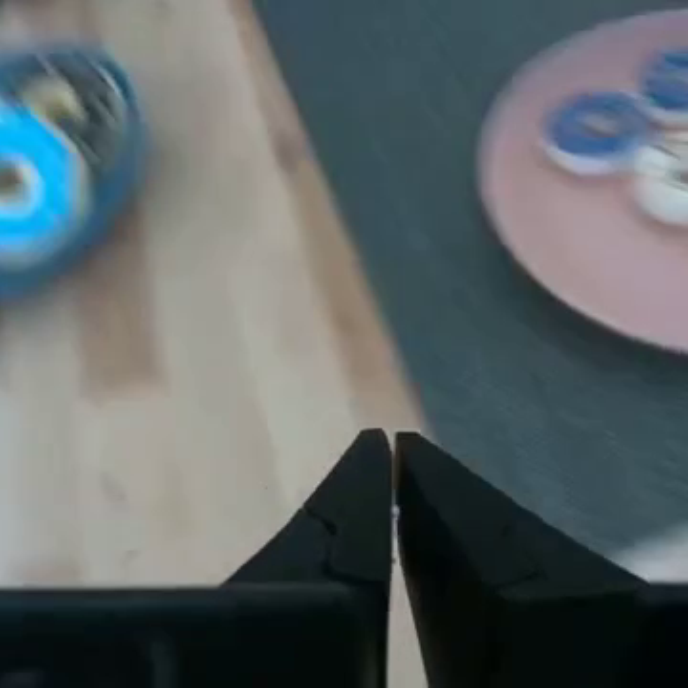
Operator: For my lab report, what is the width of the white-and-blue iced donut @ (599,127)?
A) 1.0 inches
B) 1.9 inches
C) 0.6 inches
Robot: B
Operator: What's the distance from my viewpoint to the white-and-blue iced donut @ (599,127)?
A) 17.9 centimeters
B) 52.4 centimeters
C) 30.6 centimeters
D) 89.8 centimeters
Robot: C
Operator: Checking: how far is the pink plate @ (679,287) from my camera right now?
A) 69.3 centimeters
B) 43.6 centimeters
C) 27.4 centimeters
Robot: C
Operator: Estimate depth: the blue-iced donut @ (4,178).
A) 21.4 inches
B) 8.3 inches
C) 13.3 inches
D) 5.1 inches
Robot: C
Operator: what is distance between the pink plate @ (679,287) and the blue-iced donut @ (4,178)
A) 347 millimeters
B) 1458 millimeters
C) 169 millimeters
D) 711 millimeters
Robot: A
